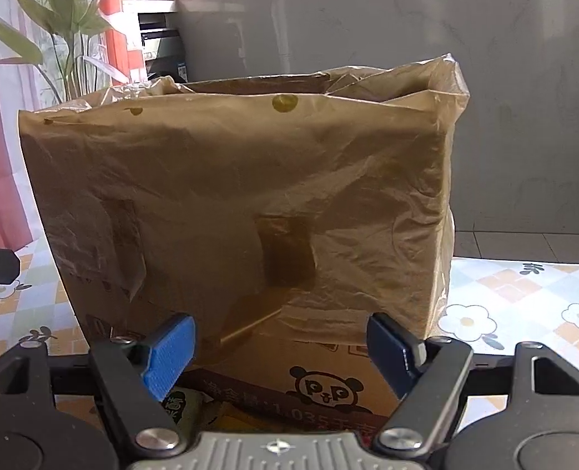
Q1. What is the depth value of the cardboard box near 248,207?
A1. 7.9 inches

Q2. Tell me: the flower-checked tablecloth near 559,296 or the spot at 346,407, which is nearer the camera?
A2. the spot at 346,407

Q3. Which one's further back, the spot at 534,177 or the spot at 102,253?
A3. the spot at 534,177

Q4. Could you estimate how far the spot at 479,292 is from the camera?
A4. 15.6 inches

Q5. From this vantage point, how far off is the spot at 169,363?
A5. 3.8 inches

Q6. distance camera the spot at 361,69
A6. 13.3 inches

